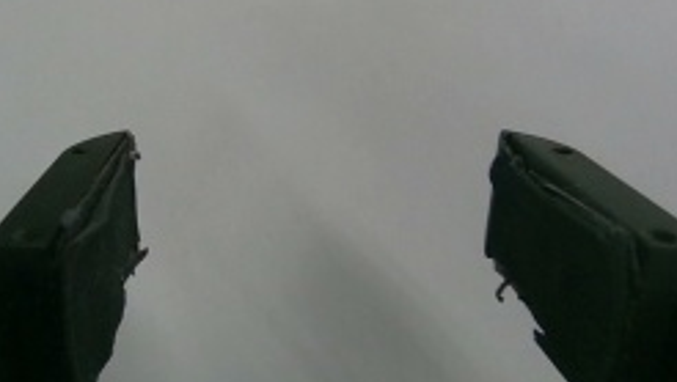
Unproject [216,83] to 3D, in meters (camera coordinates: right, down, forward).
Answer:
(-0.036, -0.031, 0.170)

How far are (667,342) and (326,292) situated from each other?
8.7 centimetres

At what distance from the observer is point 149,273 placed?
14.8 centimetres

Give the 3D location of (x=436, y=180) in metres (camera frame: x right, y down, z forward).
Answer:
(0.026, -0.003, 0.169)

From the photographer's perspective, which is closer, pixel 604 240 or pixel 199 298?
pixel 604 240

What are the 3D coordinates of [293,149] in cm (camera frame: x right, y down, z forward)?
(-1.3, -1.2, 16.6)

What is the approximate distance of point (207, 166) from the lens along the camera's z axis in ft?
0.527

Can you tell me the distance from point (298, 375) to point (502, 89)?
0.332 feet

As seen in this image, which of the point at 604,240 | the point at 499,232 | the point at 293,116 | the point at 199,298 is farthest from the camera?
the point at 293,116

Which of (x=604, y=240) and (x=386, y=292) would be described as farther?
(x=386, y=292)

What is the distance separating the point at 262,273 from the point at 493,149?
7.4 cm

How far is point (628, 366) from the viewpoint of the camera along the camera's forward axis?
0.255ft

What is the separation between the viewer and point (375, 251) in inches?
6.26

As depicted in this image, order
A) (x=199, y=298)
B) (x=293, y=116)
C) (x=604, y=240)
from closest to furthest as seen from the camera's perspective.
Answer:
1. (x=604, y=240)
2. (x=199, y=298)
3. (x=293, y=116)

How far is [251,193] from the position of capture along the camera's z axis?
6.29 inches

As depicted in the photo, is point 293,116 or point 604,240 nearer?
point 604,240

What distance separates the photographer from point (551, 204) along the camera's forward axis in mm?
88

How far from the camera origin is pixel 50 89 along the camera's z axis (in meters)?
0.163

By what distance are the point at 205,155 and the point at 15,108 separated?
5.7 centimetres

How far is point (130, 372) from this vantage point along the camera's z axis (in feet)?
0.458

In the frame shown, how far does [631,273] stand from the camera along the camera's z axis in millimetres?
75

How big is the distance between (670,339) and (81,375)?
0.070 metres

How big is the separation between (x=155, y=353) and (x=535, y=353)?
0.092 meters
